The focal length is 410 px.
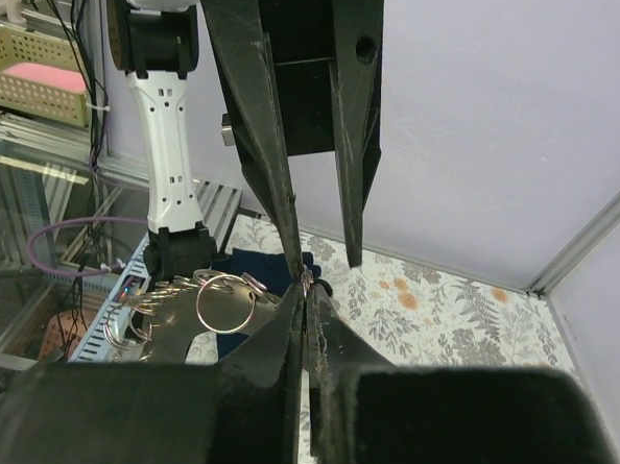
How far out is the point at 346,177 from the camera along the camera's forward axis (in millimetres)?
155

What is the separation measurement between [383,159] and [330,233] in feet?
0.656

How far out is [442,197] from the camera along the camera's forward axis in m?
0.840

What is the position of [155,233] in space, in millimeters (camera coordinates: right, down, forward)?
(-199, 1, 524)

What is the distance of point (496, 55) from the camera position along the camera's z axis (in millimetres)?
663

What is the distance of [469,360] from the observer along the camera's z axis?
713mm

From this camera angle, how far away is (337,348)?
0.280 feet

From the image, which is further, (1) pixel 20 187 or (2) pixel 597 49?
(1) pixel 20 187

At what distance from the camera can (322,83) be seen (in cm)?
18.2

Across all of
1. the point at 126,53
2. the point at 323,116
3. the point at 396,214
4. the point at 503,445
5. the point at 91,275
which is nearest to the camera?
the point at 503,445

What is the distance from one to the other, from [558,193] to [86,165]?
94.4cm

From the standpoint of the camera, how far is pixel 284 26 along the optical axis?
6.34 inches

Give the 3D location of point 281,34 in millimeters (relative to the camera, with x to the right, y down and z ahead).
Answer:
(-11, -78, 163)

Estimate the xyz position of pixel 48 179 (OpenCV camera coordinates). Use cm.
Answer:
(-48.6, -9.7, 75.5)

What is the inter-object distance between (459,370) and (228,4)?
148 millimetres

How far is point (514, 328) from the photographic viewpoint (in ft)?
2.647

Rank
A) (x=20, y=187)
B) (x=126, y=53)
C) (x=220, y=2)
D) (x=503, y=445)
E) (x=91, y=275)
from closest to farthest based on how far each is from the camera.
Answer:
(x=503, y=445), (x=220, y=2), (x=126, y=53), (x=91, y=275), (x=20, y=187)

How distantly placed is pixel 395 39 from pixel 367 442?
2.372 ft

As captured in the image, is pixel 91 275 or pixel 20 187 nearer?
pixel 91 275

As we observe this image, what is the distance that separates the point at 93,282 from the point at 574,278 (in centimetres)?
94.4

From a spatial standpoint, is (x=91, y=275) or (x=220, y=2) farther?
(x=91, y=275)

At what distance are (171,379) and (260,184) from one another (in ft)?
0.546

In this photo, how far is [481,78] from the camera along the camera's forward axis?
0.687 metres
